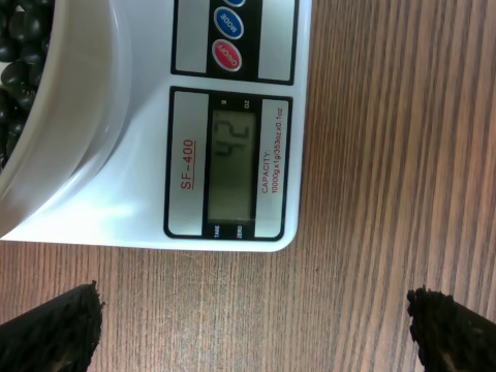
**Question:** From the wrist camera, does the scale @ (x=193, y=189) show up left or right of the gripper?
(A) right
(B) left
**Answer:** B

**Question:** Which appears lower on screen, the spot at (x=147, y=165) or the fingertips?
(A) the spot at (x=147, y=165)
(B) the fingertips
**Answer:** B

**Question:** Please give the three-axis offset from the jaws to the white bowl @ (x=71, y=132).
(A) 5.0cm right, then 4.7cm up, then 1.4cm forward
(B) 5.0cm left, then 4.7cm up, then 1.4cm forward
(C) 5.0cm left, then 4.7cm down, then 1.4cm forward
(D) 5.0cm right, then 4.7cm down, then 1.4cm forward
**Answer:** B

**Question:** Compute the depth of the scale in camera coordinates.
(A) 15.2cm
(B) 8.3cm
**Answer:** A

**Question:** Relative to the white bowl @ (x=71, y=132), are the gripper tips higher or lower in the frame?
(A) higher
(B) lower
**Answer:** B

